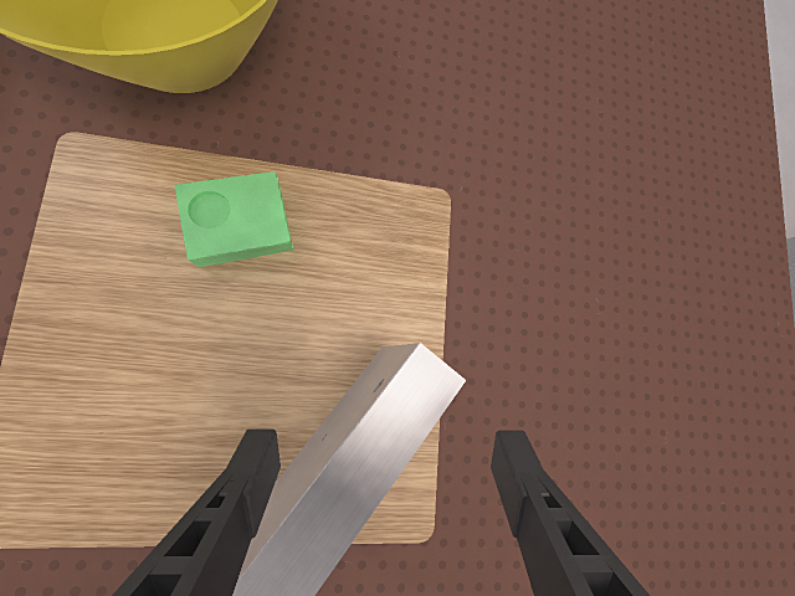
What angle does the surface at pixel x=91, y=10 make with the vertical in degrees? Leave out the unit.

32

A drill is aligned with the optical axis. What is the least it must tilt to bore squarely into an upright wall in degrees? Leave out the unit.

77

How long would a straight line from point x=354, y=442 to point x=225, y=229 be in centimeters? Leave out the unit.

17.1

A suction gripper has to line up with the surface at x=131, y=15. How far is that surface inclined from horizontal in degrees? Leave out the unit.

0

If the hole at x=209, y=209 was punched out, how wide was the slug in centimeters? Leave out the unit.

2.6

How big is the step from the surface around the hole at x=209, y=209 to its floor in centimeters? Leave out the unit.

0.5

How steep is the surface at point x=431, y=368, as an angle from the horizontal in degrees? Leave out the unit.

0

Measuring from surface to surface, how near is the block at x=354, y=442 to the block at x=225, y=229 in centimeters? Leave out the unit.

9.7

